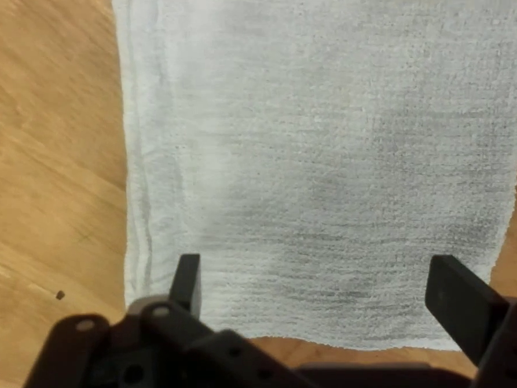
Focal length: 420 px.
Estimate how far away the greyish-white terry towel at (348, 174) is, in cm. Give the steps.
Physical span ≈ 19.9 cm
Edge pixels: (128, 174), (516, 174)
Span in the image = 516 - 128 = 388 px
Distance = focal length × physical span / span in the image = 420 × 19.9 / 388 = 21.5 cm
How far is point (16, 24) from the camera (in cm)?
20.8
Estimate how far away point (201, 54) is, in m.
0.206
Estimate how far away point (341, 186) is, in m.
0.223
